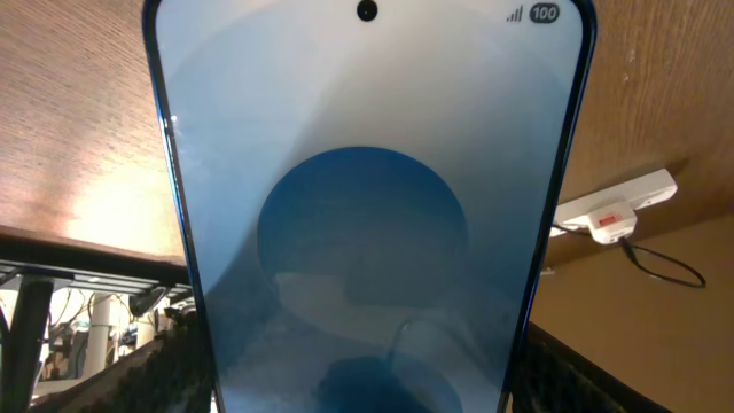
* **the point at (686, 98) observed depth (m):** 0.317
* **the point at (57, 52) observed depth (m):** 0.180
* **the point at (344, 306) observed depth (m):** 0.081
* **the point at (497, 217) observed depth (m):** 0.073
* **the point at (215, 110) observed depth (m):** 0.066
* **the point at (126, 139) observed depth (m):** 0.240
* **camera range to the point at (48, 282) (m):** 0.355
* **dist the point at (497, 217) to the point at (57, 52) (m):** 0.220
